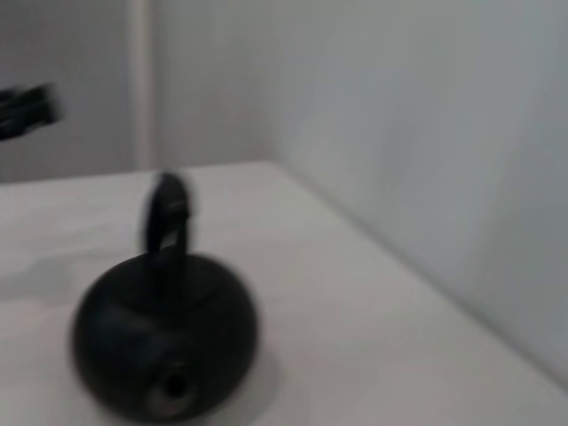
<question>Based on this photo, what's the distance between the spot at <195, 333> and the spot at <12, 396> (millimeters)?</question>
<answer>about 156 mm</answer>
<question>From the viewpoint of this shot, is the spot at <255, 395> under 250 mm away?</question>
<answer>no</answer>
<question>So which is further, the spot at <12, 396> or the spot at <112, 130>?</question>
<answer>the spot at <112, 130></answer>
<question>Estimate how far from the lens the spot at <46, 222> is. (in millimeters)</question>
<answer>about 591 mm</answer>
